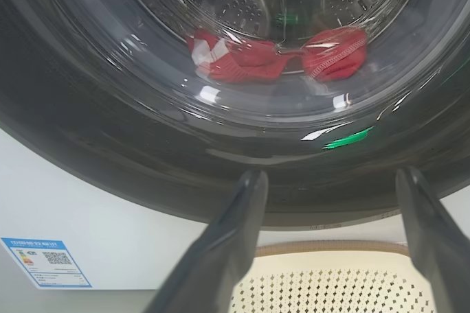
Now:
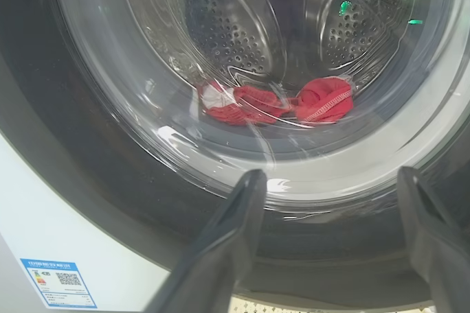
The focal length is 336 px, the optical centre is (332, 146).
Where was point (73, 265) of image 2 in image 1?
[60, 244]
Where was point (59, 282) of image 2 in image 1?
[47, 262]
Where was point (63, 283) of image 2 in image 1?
[52, 262]
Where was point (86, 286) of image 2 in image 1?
[77, 265]
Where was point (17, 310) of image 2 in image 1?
[7, 292]
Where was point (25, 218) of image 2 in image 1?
[2, 193]
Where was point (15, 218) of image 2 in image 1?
out of view
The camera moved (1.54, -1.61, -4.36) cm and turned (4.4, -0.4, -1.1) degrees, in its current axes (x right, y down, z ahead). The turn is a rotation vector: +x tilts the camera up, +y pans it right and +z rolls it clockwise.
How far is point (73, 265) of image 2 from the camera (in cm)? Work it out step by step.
In image 1: (60, 244)
Lens distortion: too large to triangulate
Depth by eye ≈ 40.8 cm
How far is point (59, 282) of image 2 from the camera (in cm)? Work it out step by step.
In image 1: (47, 262)
Lens distortion: too large to triangulate
Depth by eye ≈ 42.3 cm
